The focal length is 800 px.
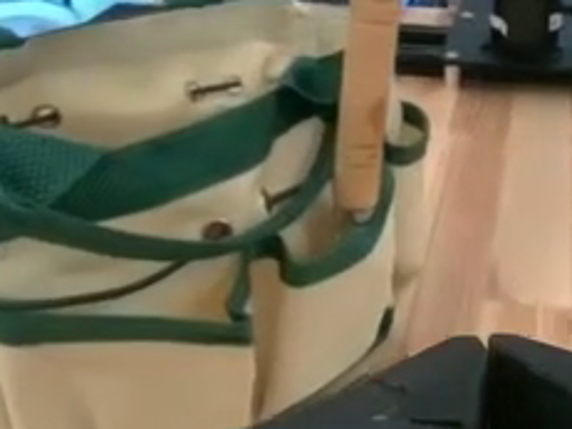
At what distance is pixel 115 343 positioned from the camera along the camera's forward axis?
0.814 ft

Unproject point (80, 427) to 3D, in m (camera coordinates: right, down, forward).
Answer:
(-0.065, 0.069, 0.268)

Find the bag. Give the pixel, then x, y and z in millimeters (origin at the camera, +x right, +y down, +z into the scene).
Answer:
(115, 254), at (-46, 11, 234)

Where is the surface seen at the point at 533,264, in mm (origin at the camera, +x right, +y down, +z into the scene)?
(133, 27, 415)

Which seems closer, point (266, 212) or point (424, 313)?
point (266, 212)

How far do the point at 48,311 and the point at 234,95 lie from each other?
0.480ft

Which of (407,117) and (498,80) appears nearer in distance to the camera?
(407,117)

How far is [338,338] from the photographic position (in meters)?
0.306

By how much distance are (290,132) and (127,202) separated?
71mm

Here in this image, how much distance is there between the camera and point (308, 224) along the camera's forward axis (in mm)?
281

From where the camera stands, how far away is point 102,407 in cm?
26.4

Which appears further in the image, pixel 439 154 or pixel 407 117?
pixel 439 154

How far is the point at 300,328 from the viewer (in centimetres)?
28.4

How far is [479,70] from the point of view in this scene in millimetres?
622

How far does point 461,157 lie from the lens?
52.6 centimetres

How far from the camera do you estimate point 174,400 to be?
267mm

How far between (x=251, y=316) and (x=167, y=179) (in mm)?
50

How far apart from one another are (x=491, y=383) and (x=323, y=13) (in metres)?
0.281
